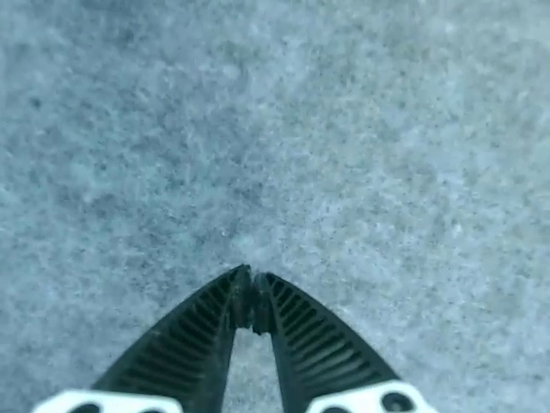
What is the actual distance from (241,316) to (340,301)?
3.8cm

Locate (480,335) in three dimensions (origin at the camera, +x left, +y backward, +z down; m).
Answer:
(-0.070, -0.139, 0.046)

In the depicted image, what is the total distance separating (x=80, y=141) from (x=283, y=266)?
80 mm

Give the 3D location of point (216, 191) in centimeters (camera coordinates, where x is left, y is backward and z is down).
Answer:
(2.4, -13.2, -0.5)

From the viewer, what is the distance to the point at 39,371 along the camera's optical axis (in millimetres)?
130

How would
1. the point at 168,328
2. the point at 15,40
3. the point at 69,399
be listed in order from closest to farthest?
the point at 69,399 < the point at 168,328 < the point at 15,40

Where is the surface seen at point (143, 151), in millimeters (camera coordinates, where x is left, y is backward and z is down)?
(48, -131, -19)

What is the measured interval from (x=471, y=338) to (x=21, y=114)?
17.2 cm

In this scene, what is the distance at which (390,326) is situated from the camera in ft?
0.449

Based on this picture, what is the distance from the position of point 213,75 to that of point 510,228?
11.7cm

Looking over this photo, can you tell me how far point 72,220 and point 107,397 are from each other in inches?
2.95

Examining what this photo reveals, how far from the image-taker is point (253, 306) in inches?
4.75

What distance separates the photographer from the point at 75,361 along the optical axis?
0.427 feet

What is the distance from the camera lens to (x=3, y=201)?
0.421ft

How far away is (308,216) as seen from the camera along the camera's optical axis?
0.134m

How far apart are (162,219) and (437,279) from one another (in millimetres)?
98

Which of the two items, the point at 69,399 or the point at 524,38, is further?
the point at 524,38

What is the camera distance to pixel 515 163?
0.139m

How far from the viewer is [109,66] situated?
0.130 metres

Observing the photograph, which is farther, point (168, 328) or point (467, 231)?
point (467, 231)

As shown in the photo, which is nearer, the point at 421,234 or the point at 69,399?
the point at 69,399

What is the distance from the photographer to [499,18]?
13.8 cm

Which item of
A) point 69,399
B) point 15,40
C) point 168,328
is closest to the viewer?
point 69,399
